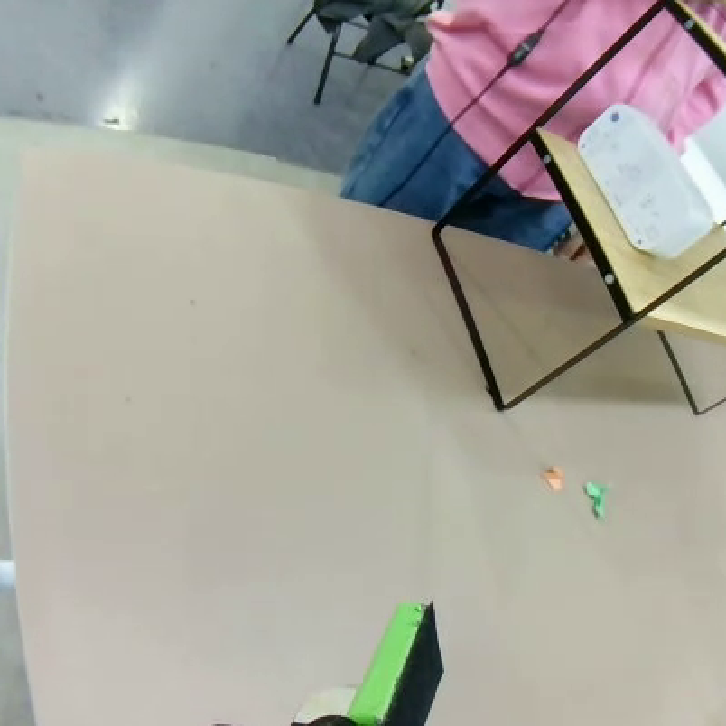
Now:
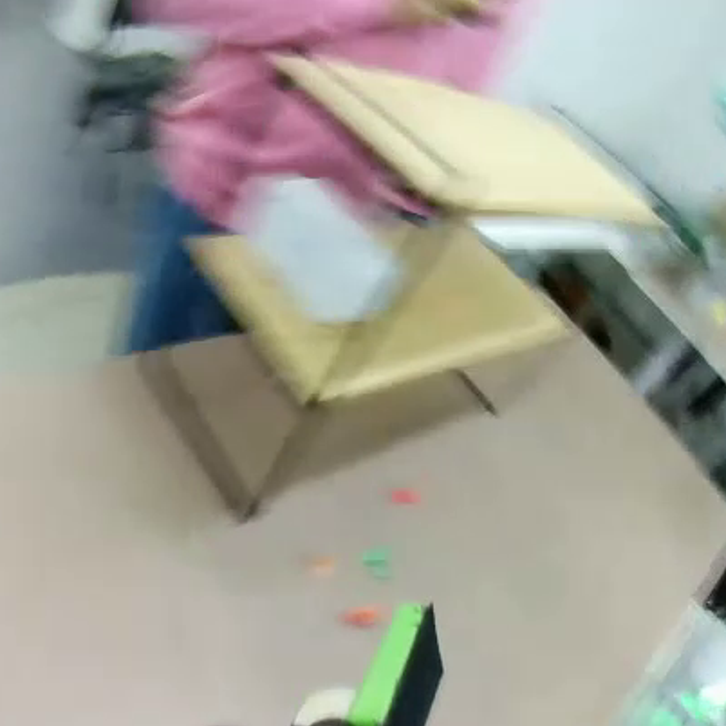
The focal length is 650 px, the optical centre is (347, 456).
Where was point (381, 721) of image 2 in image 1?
on the gripper
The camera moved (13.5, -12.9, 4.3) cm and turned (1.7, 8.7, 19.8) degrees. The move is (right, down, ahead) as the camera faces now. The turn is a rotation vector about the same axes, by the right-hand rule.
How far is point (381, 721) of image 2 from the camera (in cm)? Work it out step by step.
Match in image 1: it moves with the camera, so can't triangulate
Depth by eye ≈ 9.8 cm
